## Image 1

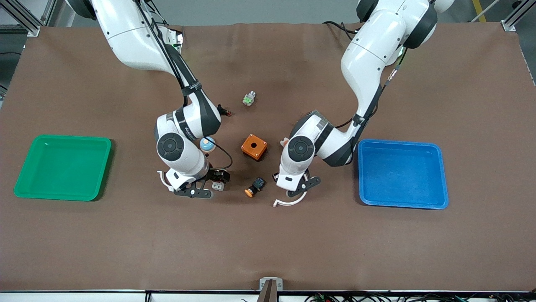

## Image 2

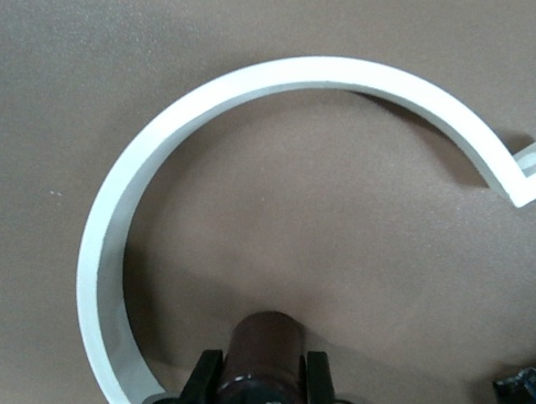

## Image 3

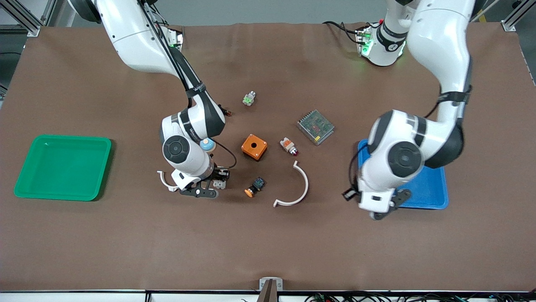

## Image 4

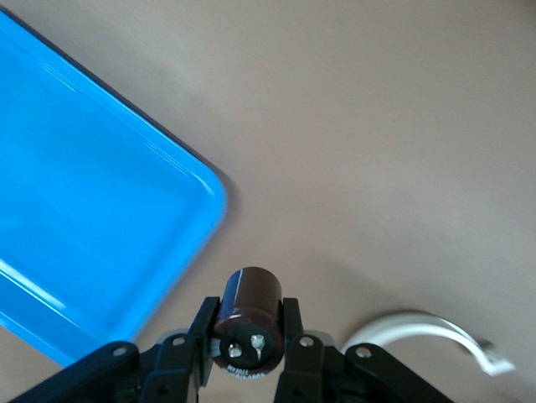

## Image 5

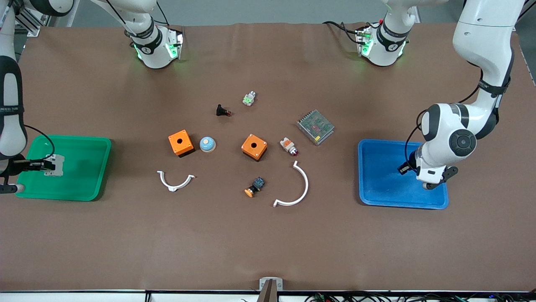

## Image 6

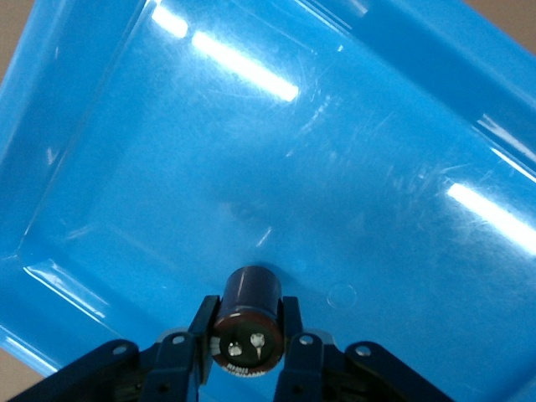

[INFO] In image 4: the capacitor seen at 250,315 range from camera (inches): 5.0
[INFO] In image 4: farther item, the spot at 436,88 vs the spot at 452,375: spot at 452,375
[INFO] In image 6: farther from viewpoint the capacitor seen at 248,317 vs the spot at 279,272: spot at 279,272
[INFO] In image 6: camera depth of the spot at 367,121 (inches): 6.4
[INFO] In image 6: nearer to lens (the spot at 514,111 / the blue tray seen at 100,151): spot at 514,111
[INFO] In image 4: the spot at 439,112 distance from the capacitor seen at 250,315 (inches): 11.1
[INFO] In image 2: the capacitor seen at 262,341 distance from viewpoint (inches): 5.6
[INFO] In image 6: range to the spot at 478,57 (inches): 4.9
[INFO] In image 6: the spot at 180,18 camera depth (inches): 6.3
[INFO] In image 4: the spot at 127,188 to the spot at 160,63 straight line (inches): 5.1
